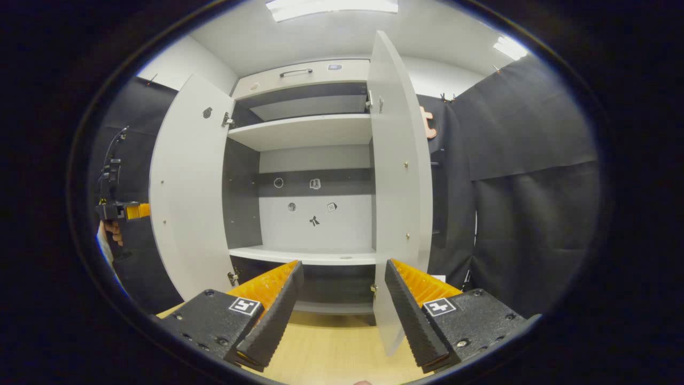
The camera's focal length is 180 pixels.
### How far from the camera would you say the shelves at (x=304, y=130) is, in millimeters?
184

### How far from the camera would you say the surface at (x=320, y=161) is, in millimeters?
257

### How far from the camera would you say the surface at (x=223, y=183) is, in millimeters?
166

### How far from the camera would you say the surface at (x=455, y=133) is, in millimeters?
333

